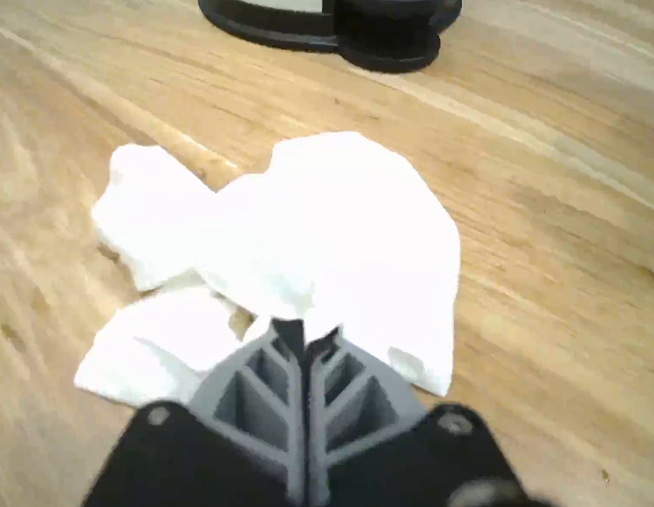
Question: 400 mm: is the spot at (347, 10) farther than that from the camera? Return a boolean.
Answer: False

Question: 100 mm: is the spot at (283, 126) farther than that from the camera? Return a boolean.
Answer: True

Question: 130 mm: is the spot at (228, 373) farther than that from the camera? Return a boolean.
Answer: False

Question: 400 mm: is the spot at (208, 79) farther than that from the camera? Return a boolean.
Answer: False

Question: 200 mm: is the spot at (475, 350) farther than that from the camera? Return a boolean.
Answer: False

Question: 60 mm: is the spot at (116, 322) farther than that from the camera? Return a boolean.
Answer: True

